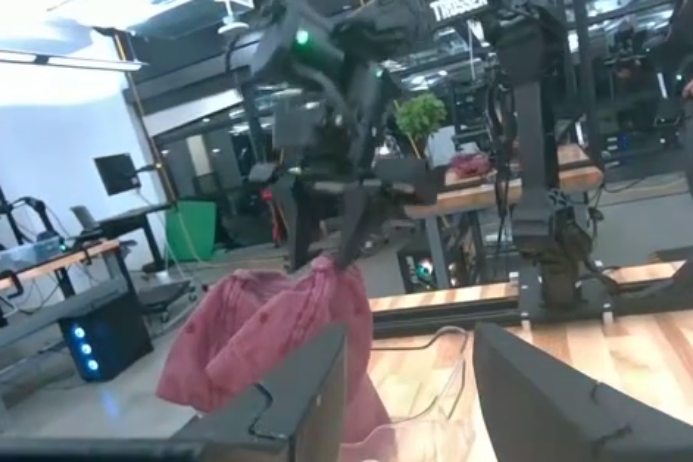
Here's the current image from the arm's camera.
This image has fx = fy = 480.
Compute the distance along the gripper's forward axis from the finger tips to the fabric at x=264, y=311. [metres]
0.274 m
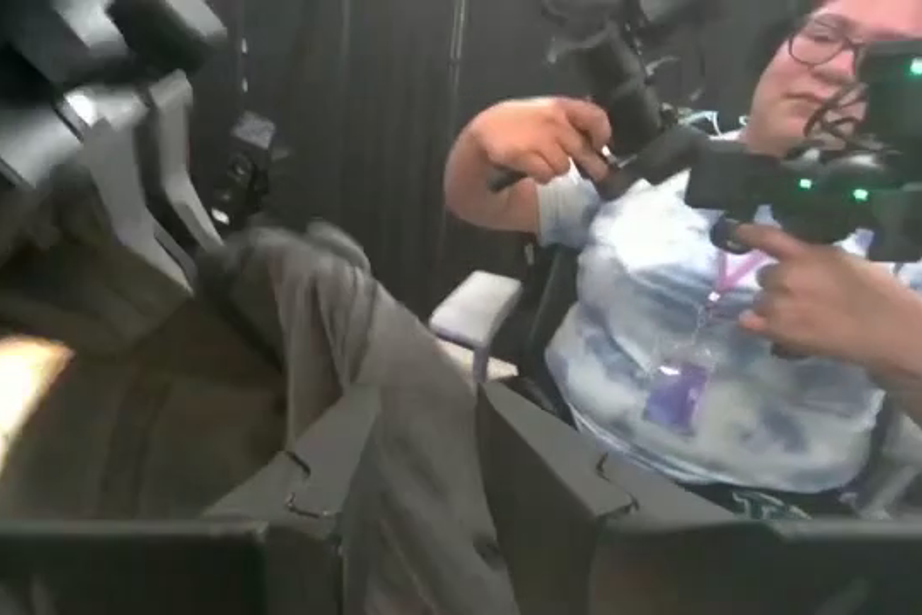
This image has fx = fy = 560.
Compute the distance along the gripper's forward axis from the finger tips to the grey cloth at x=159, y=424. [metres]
0.025 m
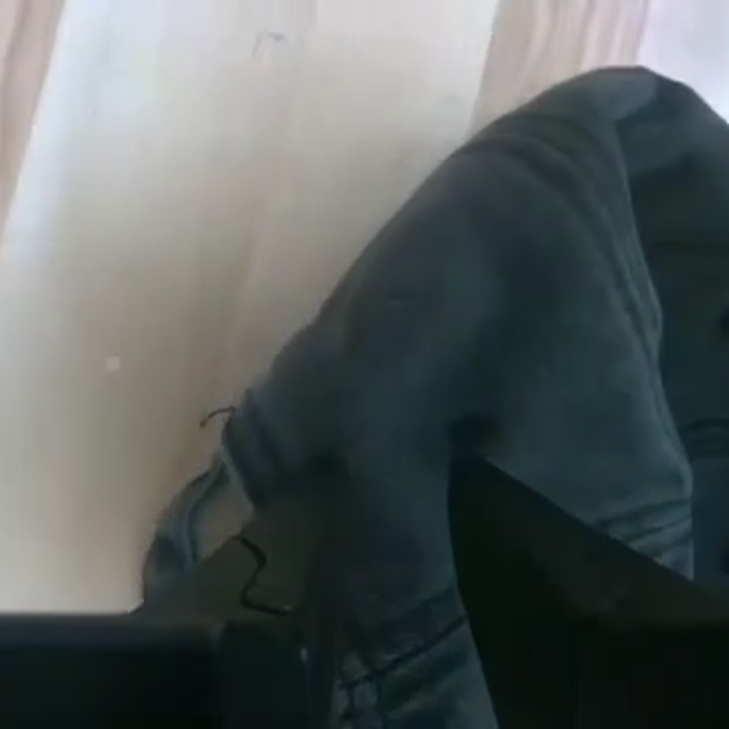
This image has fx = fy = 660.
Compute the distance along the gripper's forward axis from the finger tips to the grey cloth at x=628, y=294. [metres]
0.028 m
